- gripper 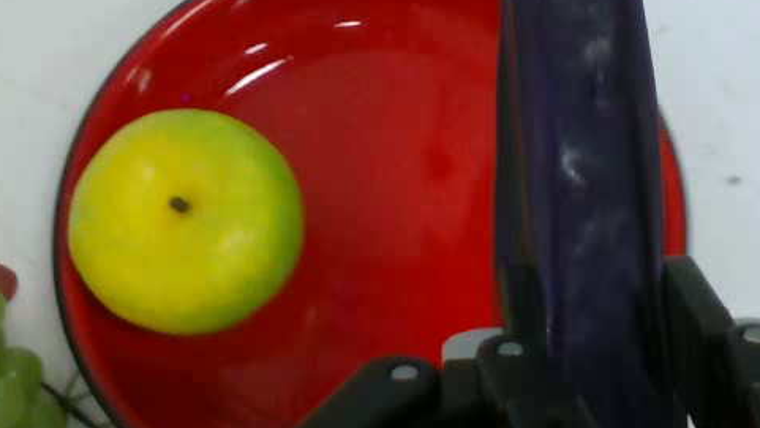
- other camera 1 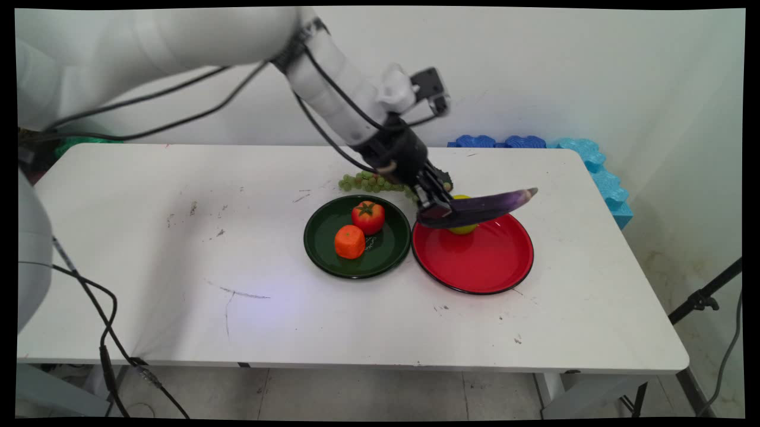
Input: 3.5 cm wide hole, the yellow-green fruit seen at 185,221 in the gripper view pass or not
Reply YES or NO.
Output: NO
